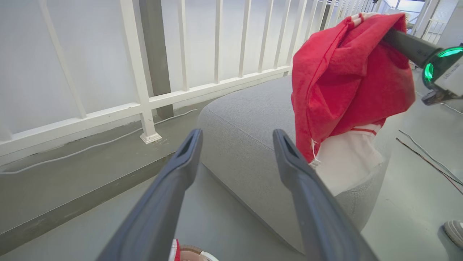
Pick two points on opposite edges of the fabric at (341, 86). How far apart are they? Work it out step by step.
Physical size ≈ 14.4 cm
Edge pixels: (292, 93), (412, 77)
Apparent size = √((412 − 292)² + (93 − 77)²) = 121 px
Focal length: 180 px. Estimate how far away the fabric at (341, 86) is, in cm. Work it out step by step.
Distance = focal length × physical size ÷ apparent size = 180 × 14.4 ÷ 121 = 21.4 cm
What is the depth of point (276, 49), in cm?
135.3
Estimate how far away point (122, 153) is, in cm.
72.3
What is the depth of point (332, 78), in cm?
21.6
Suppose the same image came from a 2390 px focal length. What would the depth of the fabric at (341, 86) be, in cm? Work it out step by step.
Distance = focal length × physical size ÷ apparent size = 2390 × 14.4 ÷ 121 = 284.4 cm
